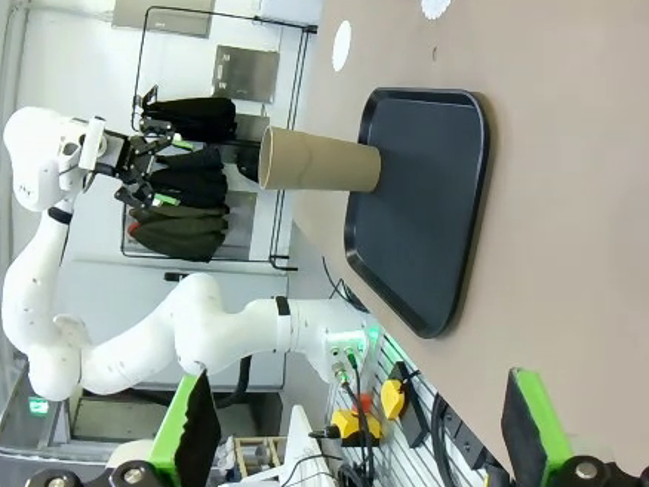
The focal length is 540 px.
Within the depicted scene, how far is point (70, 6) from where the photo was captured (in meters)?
3.665

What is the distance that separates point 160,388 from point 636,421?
480.2 centimetres

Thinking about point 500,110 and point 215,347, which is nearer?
point 500,110

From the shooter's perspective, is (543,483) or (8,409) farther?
(8,409)

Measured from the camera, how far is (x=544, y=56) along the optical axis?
0.408 metres

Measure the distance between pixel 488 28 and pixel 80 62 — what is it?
13.595ft

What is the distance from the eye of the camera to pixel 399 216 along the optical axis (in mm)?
671

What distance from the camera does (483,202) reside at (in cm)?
49.4

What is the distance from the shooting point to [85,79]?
3.878 meters

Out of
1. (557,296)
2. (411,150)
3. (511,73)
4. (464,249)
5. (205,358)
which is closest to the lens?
(557,296)

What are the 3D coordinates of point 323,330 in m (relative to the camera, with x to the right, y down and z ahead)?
(-0.002, 0.175, 1.062)

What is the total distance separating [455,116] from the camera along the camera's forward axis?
0.548 meters

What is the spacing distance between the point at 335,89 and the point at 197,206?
3.315m

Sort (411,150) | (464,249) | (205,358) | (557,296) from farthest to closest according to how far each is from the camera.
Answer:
(205,358) > (411,150) > (464,249) > (557,296)

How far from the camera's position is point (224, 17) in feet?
13.180

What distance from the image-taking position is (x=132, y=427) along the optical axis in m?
5.273

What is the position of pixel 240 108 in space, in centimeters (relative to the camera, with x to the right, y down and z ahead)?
(-69.1, -110.1, 426.6)

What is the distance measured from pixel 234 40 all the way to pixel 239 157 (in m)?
0.963

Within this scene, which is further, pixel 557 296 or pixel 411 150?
pixel 411 150

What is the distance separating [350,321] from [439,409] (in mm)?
327

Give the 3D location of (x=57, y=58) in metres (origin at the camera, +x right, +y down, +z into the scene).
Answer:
(-2.161, -1.475, 3.767)

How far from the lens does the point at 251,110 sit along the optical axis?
14.084 ft

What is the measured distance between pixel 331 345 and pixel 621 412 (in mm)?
783
